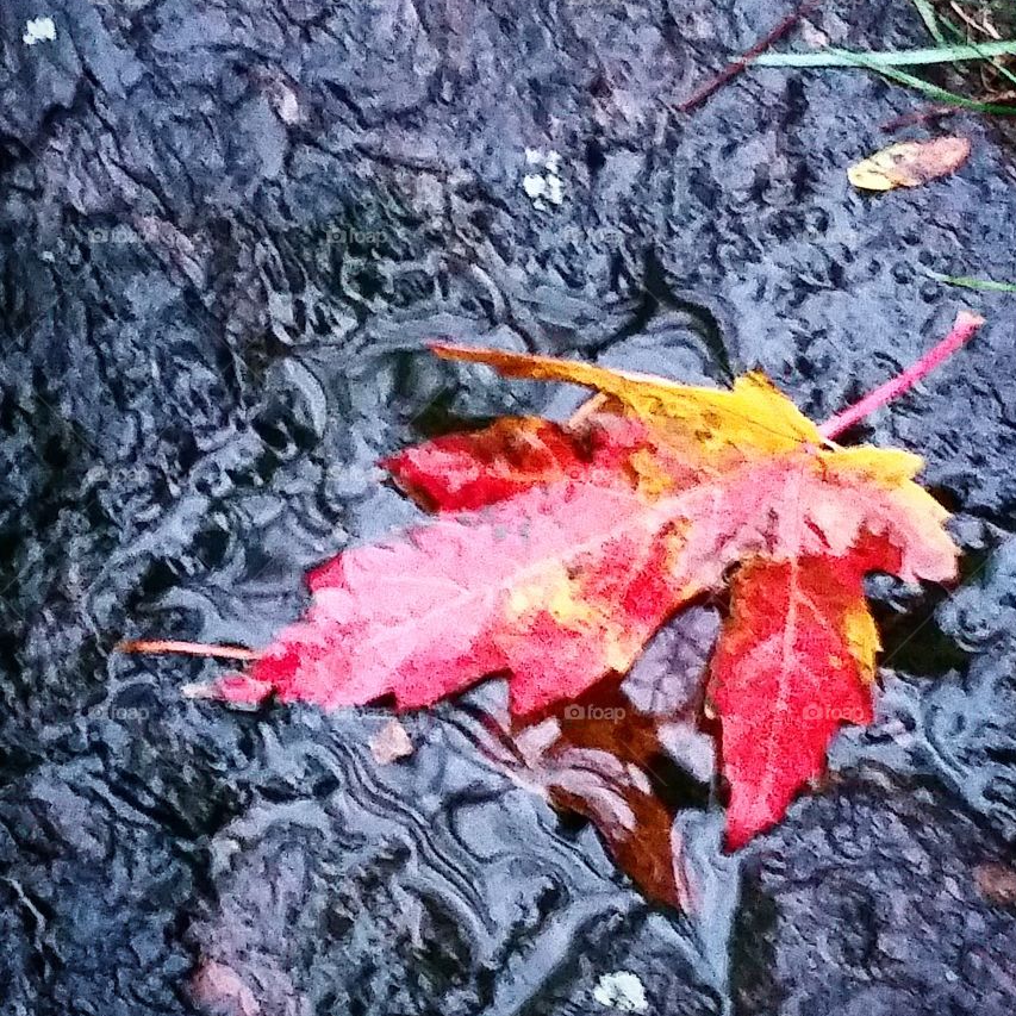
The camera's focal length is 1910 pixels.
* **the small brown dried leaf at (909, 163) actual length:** 1.5 centimeters
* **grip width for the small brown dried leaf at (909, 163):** 0.6 centimeters
